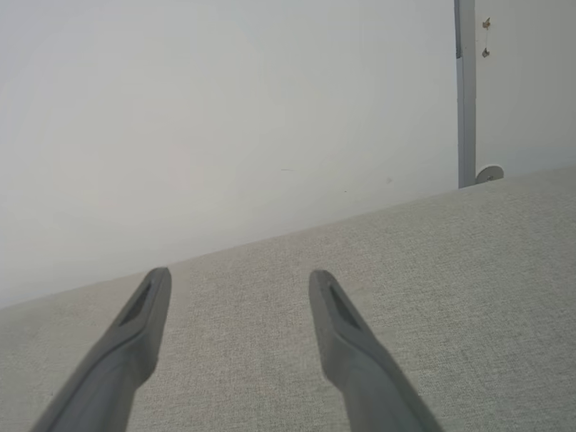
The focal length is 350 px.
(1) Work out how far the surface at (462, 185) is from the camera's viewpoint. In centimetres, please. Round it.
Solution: The surface at (462, 185) sits about 60 cm away.
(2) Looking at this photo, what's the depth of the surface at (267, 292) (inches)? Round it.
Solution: The camera is 13 in from the surface at (267, 292).
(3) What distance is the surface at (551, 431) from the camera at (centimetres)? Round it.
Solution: That's 18 cm.
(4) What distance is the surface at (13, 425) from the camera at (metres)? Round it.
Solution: It's 0.24 m away.
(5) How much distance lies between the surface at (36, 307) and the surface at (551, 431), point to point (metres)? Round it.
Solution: Close to 0.52 m.
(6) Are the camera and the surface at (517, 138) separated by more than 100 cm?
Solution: No
